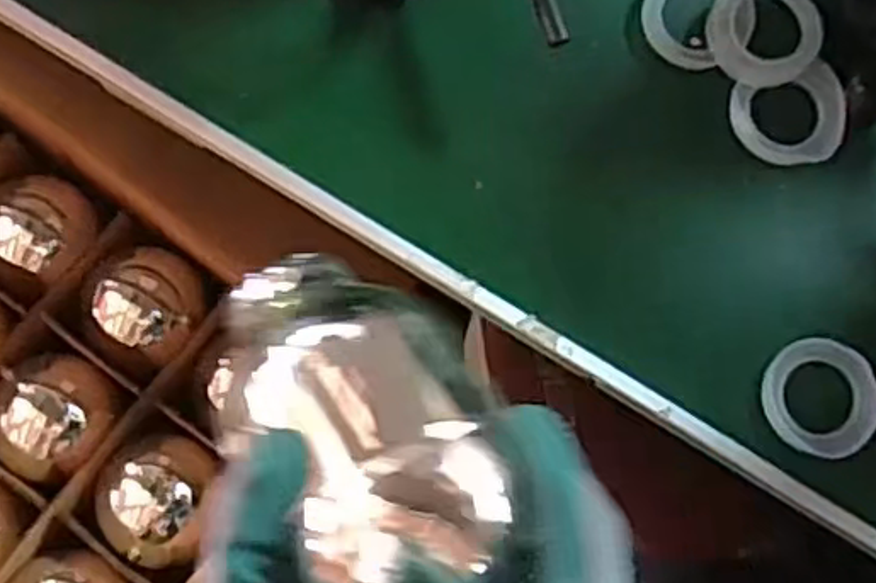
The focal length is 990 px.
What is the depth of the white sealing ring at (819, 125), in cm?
52.8
